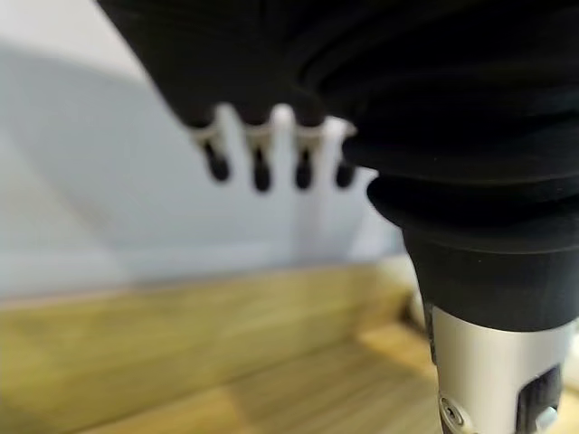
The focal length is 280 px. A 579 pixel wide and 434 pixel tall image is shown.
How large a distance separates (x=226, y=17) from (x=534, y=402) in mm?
148

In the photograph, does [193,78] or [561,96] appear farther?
[193,78]

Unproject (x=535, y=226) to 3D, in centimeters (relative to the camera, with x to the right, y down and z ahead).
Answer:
(4.9, -0.1, 5.9)

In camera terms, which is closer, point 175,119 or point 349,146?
point 349,146

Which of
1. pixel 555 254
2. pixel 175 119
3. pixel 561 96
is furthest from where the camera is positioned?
pixel 175 119

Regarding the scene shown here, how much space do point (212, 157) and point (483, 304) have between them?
13.0 cm

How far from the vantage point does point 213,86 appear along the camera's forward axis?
0.092 meters

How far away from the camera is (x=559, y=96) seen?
48 mm

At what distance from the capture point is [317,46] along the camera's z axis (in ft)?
0.205

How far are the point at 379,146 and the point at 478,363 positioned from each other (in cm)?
8.0

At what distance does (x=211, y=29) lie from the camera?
6.8 cm

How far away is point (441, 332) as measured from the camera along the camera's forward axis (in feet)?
0.331

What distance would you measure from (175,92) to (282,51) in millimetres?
46

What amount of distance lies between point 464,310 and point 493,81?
0.065 meters

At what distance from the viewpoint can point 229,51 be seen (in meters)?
0.075

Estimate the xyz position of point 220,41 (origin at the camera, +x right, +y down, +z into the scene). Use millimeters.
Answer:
(-19, -49, 72)

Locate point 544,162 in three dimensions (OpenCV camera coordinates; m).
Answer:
(0.044, -0.013, 0.050)

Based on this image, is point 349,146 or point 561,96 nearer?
point 561,96

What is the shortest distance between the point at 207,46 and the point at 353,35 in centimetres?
3.9

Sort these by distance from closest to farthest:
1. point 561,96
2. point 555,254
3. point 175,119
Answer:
point 561,96 < point 555,254 < point 175,119

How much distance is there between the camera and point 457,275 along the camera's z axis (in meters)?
0.082

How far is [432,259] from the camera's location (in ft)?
0.283

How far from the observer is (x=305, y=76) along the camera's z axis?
7.2cm
